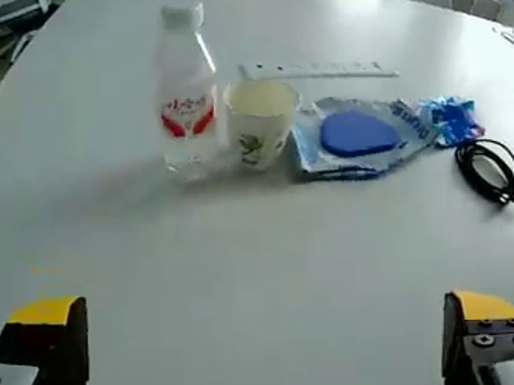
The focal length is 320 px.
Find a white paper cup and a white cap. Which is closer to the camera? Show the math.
White paper cup: at (253, 125), depth ≈ 29.1 cm
White cap: at (176, 17), depth ≈ 21.2 cm
Compare the depths: 21.2 < 29.1
Closer to the camera: white cap
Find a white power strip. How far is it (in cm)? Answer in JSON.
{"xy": [253, 71], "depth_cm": 49.3}
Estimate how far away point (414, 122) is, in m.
0.408
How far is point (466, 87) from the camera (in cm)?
57.4
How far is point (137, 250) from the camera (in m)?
0.258
